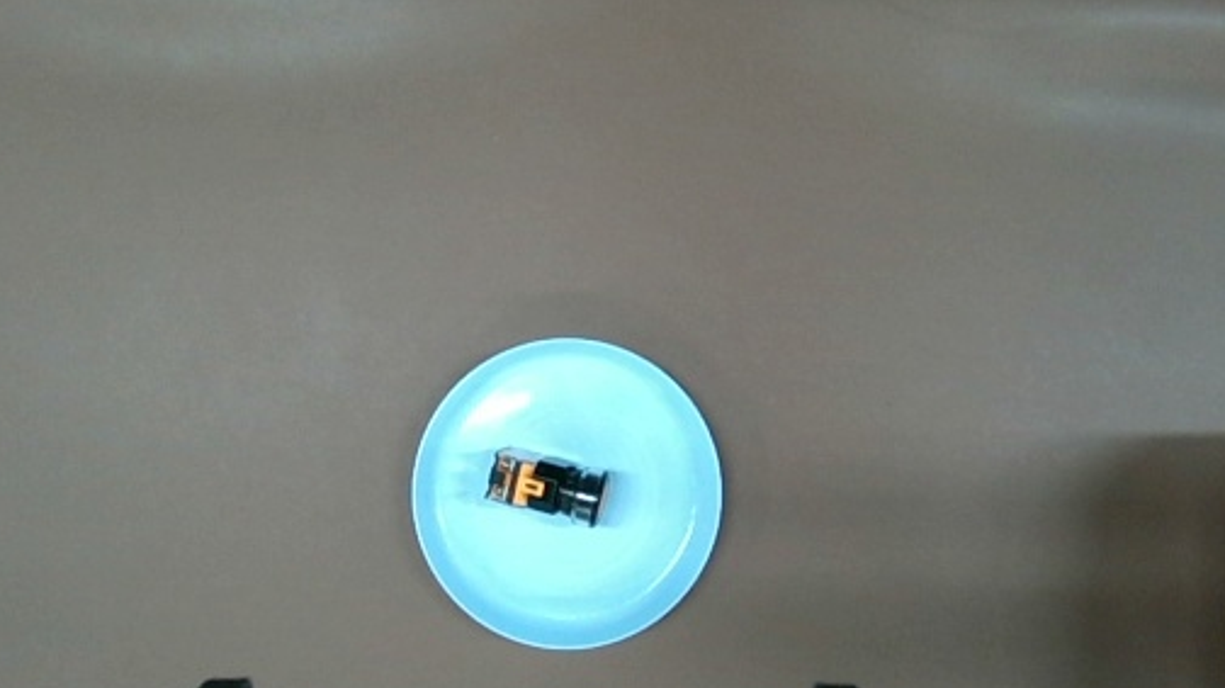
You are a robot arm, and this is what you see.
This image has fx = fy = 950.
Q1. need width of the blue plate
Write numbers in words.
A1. Eighteen centimetres

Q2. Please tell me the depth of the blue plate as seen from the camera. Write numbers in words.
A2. Fifty-eight centimetres

